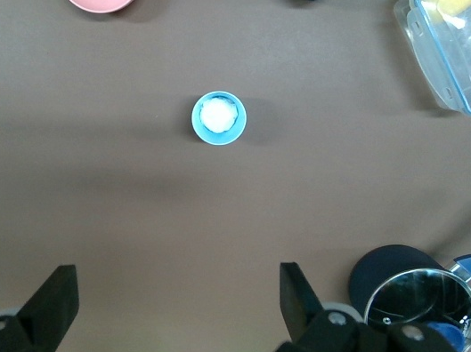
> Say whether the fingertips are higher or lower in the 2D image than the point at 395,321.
higher
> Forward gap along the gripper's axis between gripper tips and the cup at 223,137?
about 14.9 in
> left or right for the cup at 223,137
right
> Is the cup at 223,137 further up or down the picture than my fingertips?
up
